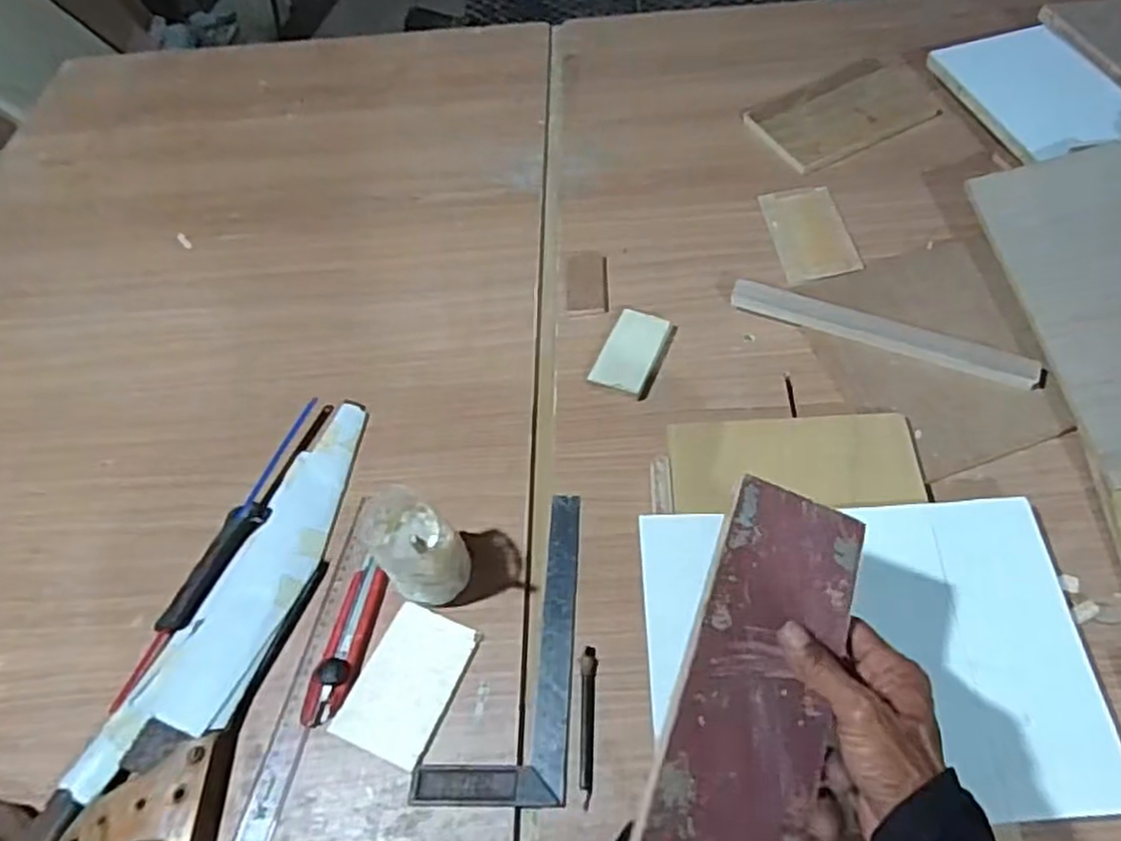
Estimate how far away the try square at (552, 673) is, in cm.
60.5
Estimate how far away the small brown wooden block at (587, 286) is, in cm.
82.0
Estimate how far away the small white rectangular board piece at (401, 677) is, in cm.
58.9
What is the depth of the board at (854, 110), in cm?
97.1
